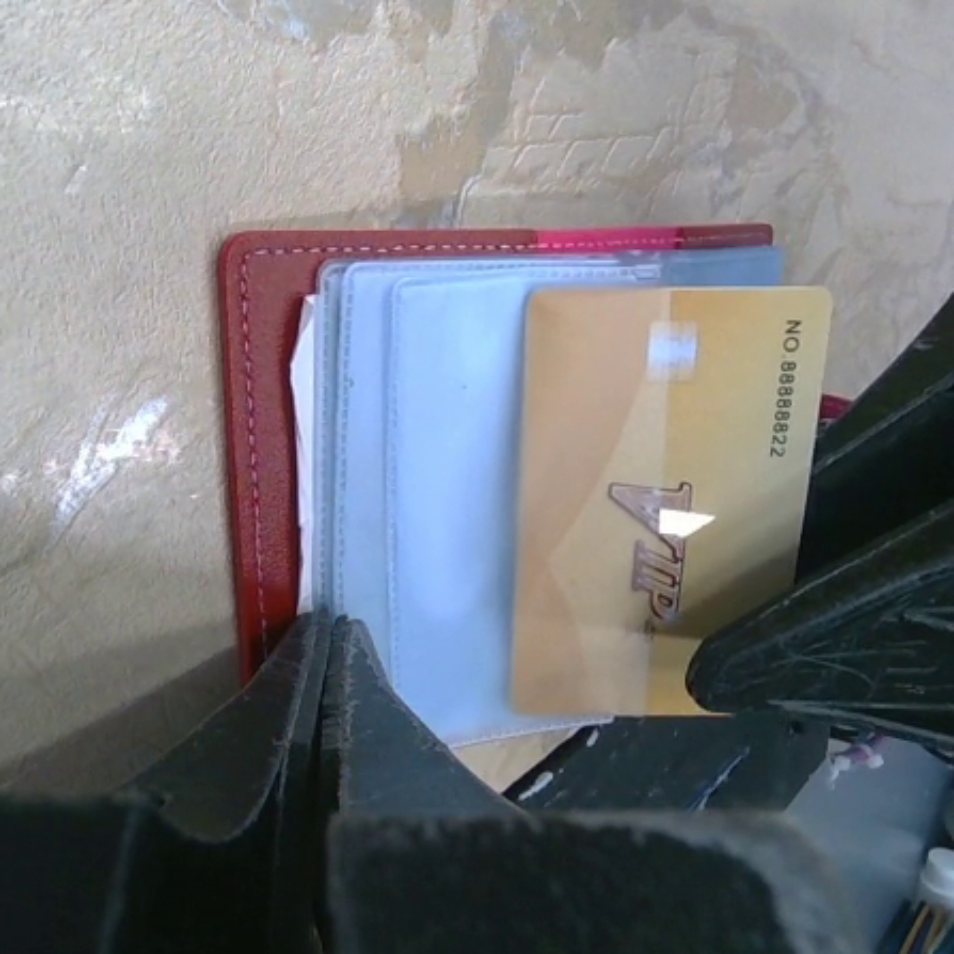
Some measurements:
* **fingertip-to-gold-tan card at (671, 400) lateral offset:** right 61 millimetres
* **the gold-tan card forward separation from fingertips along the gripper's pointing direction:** 29 millimetres
